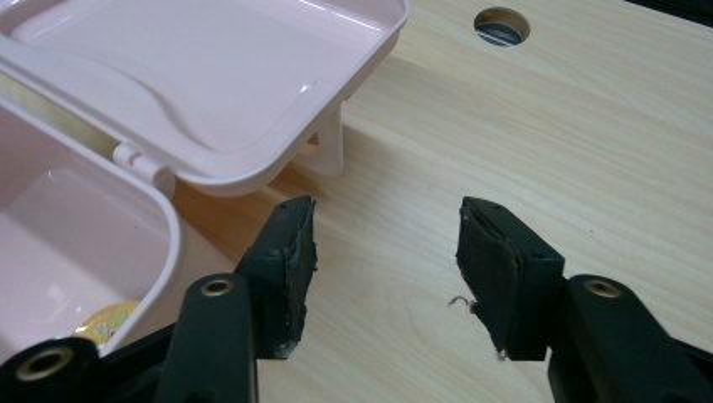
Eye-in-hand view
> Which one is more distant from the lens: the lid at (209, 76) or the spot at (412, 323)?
spot at (412, 323)
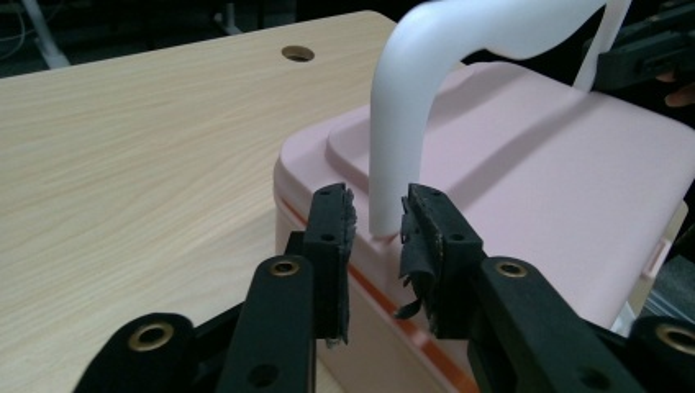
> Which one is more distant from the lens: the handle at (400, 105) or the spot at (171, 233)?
spot at (171, 233)
